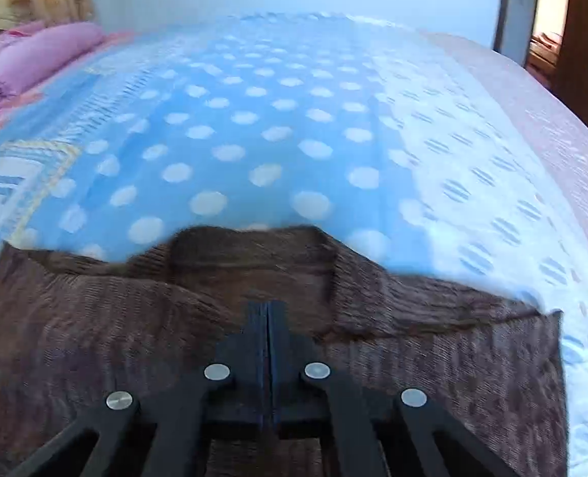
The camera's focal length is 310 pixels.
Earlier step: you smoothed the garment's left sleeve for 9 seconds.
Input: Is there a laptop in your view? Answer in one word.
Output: No
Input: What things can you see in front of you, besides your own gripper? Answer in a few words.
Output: Brown garment, blue patterned bedding, pink cushion-like item
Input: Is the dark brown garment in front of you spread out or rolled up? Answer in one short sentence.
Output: The dark brown garment is spread out.
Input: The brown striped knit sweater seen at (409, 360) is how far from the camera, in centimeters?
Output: 15.1 centimeters.
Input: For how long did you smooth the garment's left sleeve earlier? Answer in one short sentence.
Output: You smoothed the left sleeve for 9 seconds.
